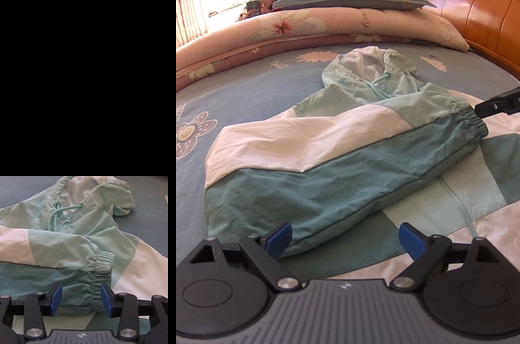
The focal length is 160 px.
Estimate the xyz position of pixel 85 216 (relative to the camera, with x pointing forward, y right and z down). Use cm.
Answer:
(31.3, 0.4, -8.7)

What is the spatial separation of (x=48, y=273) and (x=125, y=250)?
14.7 centimetres

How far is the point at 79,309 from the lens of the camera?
214 millimetres

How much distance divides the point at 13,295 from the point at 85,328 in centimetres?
11.7

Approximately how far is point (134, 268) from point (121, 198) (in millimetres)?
188

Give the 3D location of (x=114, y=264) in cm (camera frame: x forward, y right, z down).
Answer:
(27.8, 5.4, 0.9)

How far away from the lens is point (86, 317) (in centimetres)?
22.2

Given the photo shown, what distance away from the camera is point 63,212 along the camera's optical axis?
0.322m

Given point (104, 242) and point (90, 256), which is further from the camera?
point (104, 242)

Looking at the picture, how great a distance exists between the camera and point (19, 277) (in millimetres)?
241

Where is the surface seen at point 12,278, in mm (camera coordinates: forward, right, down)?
(239, -116, 31)

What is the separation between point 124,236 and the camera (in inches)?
11.65

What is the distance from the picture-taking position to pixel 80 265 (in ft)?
0.789

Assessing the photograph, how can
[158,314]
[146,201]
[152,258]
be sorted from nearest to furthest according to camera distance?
[158,314], [152,258], [146,201]

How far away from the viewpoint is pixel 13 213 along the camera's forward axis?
1.062 ft

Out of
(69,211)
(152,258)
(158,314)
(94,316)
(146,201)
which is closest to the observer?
(158,314)

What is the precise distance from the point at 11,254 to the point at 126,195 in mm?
301

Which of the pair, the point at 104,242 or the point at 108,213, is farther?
the point at 108,213

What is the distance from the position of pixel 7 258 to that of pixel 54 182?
0.328 metres

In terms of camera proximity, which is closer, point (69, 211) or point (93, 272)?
point (93, 272)

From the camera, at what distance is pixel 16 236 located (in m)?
0.269

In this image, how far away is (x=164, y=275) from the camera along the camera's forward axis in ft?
0.876

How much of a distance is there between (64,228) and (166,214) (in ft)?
1.013
